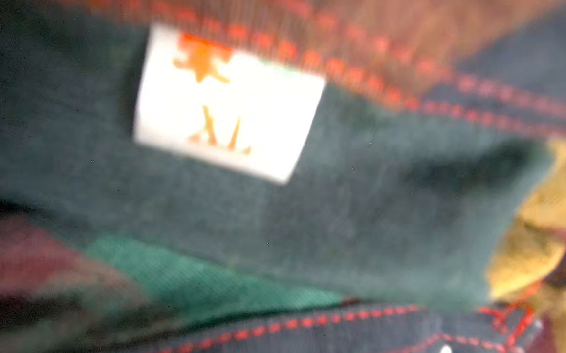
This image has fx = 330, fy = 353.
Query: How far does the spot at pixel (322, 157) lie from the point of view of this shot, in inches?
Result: 2.5in
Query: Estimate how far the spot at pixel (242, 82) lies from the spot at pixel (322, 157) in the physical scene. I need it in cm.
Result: 2.0cm
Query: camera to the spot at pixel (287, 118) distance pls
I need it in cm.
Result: 5.9cm
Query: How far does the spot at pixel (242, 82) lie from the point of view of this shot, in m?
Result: 0.056m
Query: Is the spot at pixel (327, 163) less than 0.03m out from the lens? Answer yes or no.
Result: no
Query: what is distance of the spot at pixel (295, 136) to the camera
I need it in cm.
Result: 5.9cm
